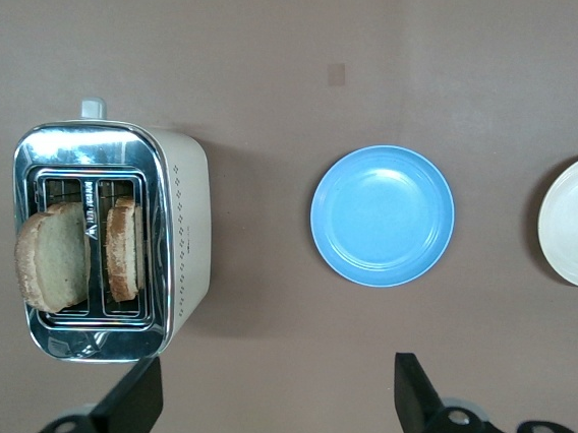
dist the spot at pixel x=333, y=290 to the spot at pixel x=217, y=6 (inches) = 16.8
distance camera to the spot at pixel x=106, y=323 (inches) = 16.2
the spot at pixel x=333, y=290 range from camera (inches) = 22.9
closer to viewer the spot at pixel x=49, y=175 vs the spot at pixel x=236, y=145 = spot at pixel x=49, y=175
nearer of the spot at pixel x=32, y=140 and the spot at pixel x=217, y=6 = spot at pixel x=32, y=140
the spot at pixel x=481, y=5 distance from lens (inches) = 20.3
